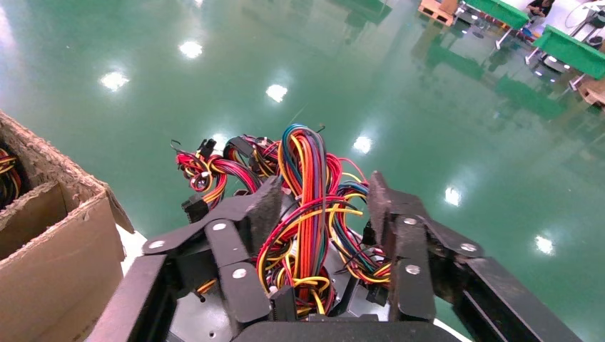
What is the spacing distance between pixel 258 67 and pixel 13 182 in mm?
2078

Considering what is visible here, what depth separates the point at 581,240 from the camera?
6.992 feet

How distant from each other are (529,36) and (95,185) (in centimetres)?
662.1

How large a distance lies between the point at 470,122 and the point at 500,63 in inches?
78.18

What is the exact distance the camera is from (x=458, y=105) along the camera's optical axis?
9.487ft

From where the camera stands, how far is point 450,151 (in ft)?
7.70

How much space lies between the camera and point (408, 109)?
8.415 ft

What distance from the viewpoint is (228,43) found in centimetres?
236.7

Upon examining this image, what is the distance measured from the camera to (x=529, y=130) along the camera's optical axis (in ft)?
9.97

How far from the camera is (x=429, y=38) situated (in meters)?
3.86

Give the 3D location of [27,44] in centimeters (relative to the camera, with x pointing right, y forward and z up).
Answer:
(-155.5, 173.0, 73.3)

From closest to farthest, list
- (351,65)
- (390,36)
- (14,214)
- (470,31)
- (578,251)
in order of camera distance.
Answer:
(14,214), (578,251), (351,65), (390,36), (470,31)

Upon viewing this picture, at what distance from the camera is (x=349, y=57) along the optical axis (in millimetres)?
2832

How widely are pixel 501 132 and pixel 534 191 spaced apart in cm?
69.3

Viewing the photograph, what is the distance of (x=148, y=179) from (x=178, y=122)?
0.41m

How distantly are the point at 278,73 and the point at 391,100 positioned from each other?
0.96 m

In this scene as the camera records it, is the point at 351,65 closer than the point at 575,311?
No

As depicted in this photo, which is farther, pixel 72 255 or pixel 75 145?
pixel 75 145

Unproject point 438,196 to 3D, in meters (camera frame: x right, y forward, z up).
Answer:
(0.847, 1.968, -0.135)

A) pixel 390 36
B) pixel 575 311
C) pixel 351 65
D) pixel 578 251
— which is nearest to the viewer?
pixel 575 311

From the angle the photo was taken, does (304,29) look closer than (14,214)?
No

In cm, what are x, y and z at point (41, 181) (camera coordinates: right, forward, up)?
(-30.0, 35.2, -0.7)

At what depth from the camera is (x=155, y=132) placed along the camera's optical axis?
1610mm
